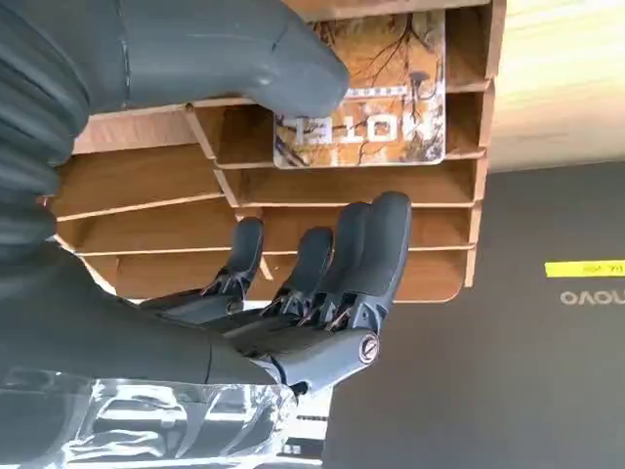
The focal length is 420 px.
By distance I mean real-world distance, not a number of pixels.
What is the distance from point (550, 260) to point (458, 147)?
7.34 inches

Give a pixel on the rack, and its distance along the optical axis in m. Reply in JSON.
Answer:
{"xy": [339, 186], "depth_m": 0.175}

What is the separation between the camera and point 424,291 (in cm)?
20.1

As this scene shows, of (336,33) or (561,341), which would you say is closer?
(336,33)

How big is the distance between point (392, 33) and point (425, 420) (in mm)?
212

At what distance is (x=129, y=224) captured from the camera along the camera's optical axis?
22.5 cm

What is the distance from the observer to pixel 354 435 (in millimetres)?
254

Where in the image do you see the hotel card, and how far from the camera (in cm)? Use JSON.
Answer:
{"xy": [373, 108], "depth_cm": 13.0}

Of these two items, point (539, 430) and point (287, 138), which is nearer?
point (287, 138)

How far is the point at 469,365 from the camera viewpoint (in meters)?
0.256

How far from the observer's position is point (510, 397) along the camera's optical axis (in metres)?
0.237

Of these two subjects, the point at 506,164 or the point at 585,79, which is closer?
the point at 585,79

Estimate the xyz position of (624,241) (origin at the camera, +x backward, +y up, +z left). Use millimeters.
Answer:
(-272, -5, -214)

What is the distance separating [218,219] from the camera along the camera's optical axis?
0.212 m

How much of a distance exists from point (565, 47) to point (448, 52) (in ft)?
0.417

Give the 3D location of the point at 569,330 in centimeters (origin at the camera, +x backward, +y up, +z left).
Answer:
(-24.8, -6.0, -16.0)

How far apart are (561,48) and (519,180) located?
141mm

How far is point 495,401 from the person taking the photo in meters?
0.238

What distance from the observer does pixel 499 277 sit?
286mm
